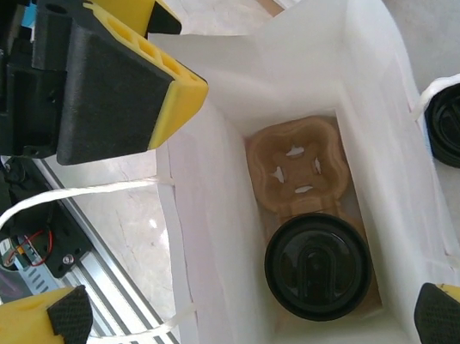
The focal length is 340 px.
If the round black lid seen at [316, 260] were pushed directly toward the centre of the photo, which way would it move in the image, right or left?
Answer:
Left.
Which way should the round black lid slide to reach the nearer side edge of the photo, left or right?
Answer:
Right.
